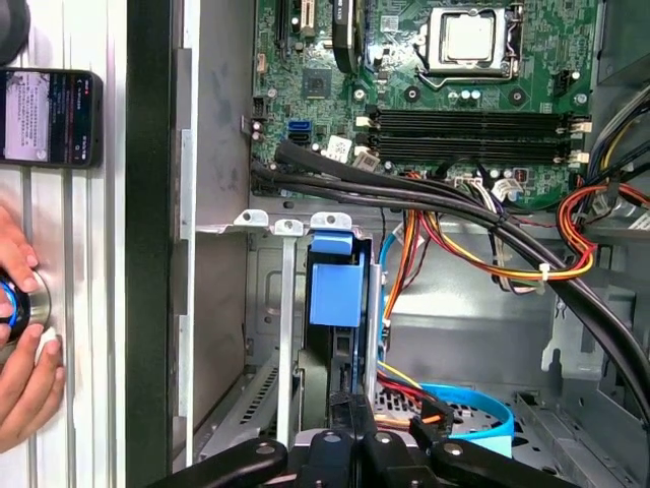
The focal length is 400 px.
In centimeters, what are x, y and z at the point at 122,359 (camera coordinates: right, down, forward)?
(-18.2, 9.9, 35.7)

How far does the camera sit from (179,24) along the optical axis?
0.157 meters

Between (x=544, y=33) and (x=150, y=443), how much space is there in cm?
34.9

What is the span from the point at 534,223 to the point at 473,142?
7.6cm

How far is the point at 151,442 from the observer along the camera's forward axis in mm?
166

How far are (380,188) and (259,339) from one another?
172 millimetres

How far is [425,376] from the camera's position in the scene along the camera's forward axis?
0.327 m

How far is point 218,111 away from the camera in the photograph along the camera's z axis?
0.819ft

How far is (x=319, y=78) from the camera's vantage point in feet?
0.988

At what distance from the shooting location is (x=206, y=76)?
0.230 m

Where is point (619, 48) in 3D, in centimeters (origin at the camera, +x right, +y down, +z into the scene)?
(19.9, -13.6, 27.0)

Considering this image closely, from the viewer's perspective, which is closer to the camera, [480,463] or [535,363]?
[480,463]

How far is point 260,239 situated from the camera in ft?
1.081

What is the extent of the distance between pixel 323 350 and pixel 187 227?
78mm

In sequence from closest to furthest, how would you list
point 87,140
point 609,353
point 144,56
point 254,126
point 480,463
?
point 480,463
point 144,56
point 609,353
point 254,126
point 87,140

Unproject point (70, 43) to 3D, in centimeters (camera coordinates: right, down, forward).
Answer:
(-21.7, -17.5, 33.7)

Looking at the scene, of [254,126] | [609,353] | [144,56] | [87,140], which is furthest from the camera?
[87,140]

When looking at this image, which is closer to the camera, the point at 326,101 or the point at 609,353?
the point at 609,353

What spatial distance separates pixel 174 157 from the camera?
0.159 meters

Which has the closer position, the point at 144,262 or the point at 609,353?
the point at 144,262

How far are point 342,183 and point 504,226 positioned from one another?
0.098 metres

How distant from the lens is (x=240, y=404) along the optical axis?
0.826 ft

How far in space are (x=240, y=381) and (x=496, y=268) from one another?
0.635 feet
